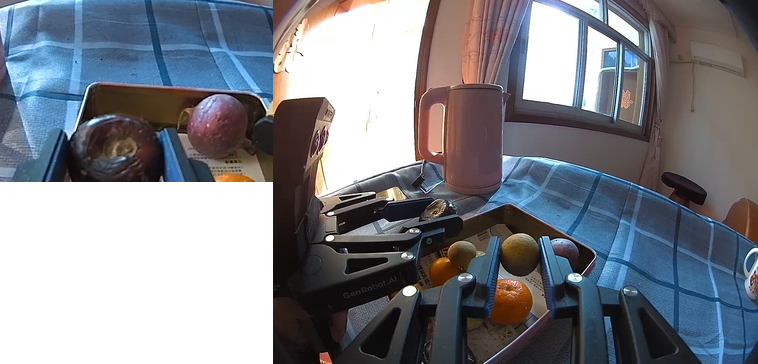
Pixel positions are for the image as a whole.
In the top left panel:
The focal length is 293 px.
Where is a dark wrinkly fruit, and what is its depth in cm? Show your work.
Location: (115, 158)
Edge pixels: (70, 176), (160, 143)
Apparent size = sqrt((160 - 70)^2 + (176 - 143)^2) = 96 px
True size ≈ 3.8 cm
Distance = focal length * true size / apparent size = 293 * 3.8 / 96 = 11.6 cm
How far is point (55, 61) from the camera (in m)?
0.351
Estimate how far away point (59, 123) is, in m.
0.259
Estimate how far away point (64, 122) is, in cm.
26.0
